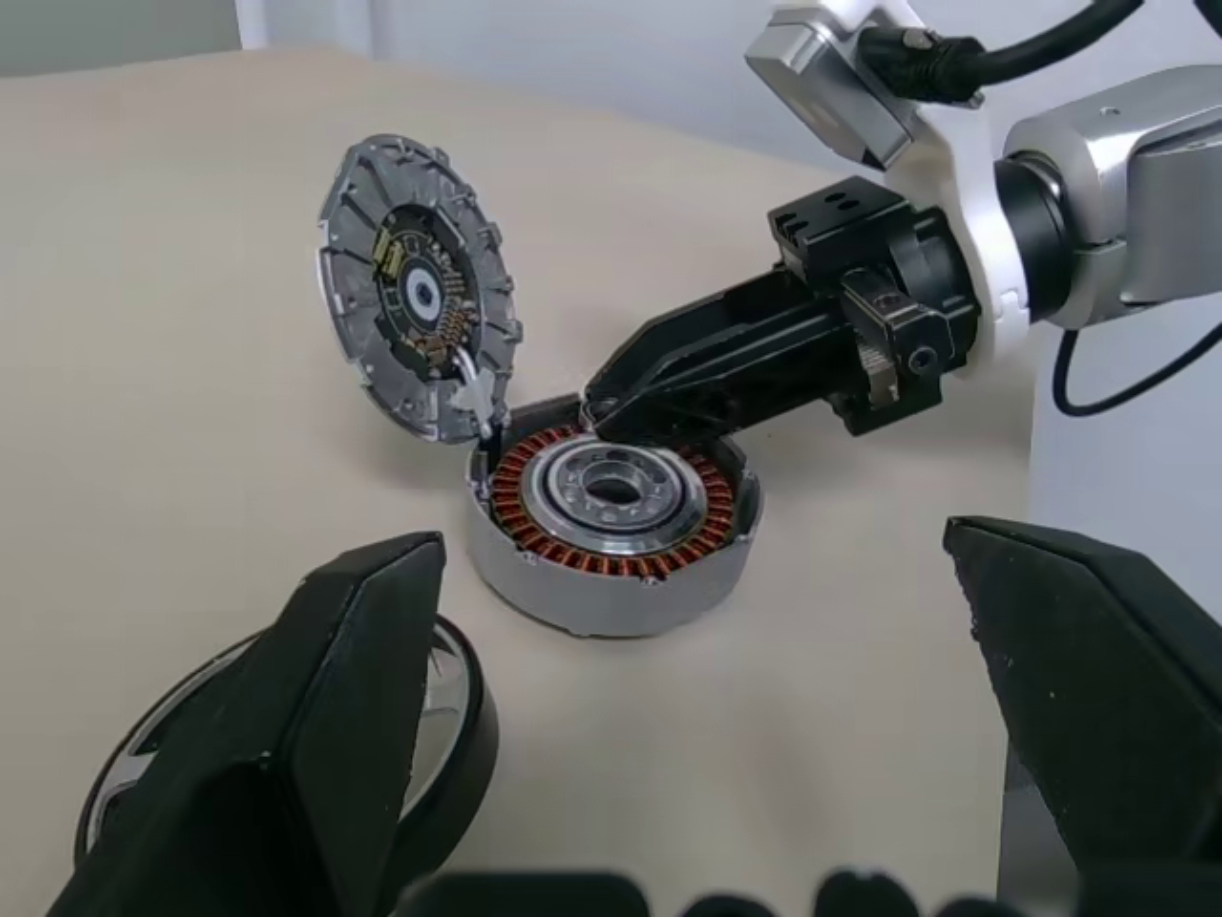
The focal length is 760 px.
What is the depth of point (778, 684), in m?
0.200
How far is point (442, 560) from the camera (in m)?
0.102
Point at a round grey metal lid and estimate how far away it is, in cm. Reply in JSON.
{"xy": [417, 287], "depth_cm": 20.8}
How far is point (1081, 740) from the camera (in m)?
0.074
